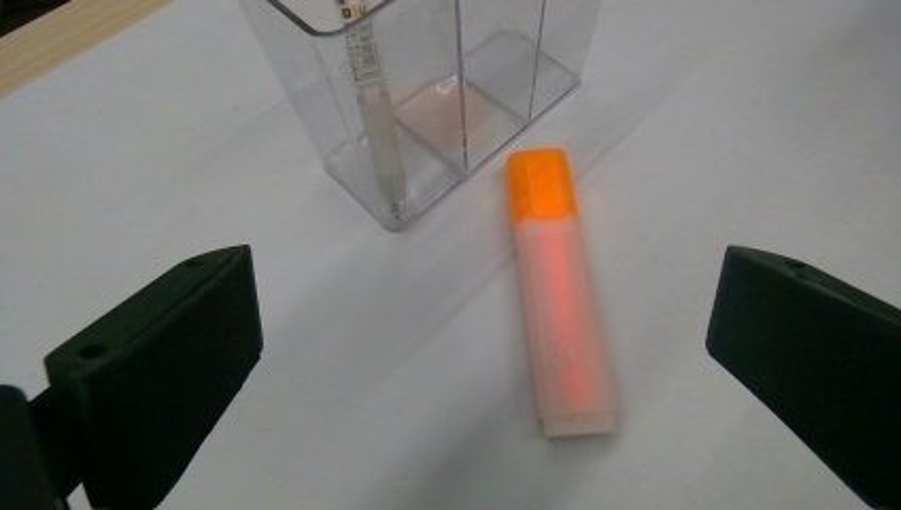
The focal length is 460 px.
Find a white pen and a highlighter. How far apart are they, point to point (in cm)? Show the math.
White pen: at (379, 128), depth ~ 14.7 cm
Highlighter: at (562, 309), depth ~ 16.6 cm
Gap across the image ~ 8.7 cm
Depth gap = 16.6 - 14.7 = 1.9 cm
Straight-line distance = sqrt(gap across the image**2 + depth gap**2) = sqrt(8.7**2 + 1.9**2) = 8.9 cm
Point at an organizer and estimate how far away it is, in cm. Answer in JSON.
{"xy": [426, 96], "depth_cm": 15.1}
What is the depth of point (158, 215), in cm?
21.6
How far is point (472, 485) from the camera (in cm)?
15.7
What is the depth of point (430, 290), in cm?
19.0
